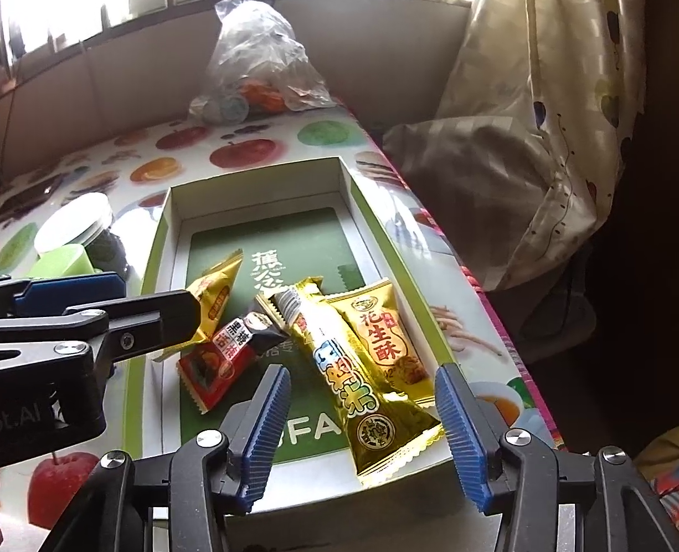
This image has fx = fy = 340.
Prompt: Can you measure pixel (225, 87) to the cream patterned curtain at pixel (572, 89)? Answer in inches. Leave out the unit.
Response: 21.0

Prompt: Hey, which is nearer the camera, the cream patterned curtain at pixel (572, 89) or pixel (257, 379)?
Response: pixel (257, 379)

Prompt: Report the point-to-point distance between pixel (257, 444) and pixel (615, 241). Answer in inches. Leave out the unit.
Response: 30.3

Prompt: does pixel (257, 444) sit closer to the lens than pixel (615, 241) does
Response: Yep

